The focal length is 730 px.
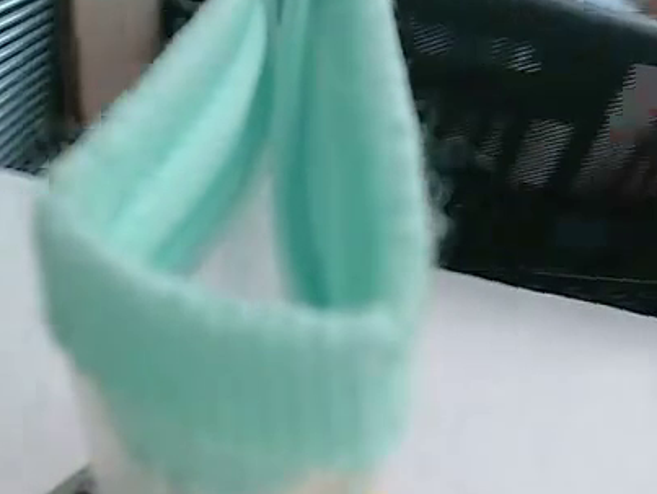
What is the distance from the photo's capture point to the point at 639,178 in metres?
0.609

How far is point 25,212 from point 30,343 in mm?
137

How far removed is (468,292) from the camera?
1.729 feet

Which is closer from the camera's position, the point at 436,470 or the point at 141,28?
the point at 436,470

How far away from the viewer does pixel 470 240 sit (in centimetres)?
68.0

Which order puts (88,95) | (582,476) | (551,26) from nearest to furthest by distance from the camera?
(582,476) → (551,26) → (88,95)

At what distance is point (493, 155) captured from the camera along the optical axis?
2.024ft

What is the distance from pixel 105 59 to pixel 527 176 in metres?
0.679

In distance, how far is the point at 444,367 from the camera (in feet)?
1.497

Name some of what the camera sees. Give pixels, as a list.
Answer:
- pouch [224,354]

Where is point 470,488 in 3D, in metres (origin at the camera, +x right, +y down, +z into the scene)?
(0.072, 0.123, 0.381)

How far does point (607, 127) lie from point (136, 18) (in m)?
0.833

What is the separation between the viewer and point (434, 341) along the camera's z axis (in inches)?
18.72

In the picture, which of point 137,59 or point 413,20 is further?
point 137,59

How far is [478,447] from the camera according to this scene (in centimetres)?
40.7

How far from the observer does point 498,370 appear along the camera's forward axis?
1.521 ft

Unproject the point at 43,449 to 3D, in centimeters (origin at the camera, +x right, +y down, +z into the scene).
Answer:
(-13.9, 9.9, 34.7)

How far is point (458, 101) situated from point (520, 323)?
18.4 centimetres
